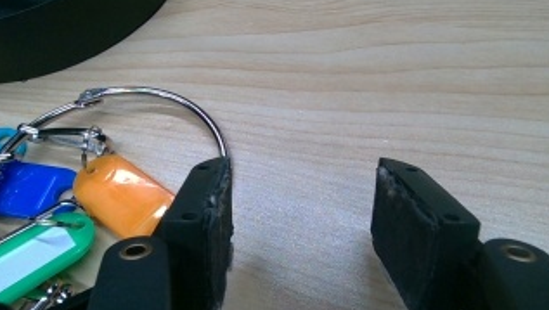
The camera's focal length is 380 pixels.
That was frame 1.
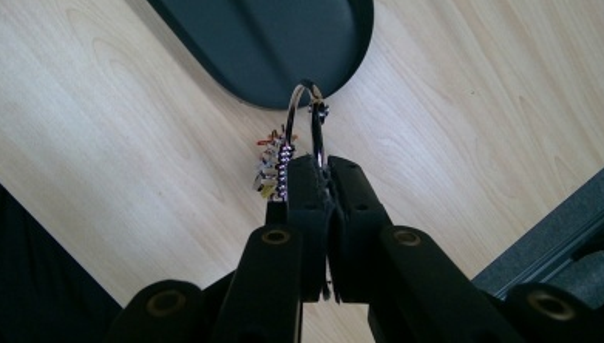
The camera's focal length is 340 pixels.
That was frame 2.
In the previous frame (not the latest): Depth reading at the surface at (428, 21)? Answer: 0.170 m
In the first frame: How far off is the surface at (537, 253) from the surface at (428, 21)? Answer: 0.131 m
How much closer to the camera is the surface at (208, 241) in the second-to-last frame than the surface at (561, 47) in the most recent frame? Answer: 0.270 m
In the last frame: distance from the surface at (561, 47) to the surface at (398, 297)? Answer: 0.399 m
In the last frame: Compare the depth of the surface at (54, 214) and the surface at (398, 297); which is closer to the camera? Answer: the surface at (398, 297)
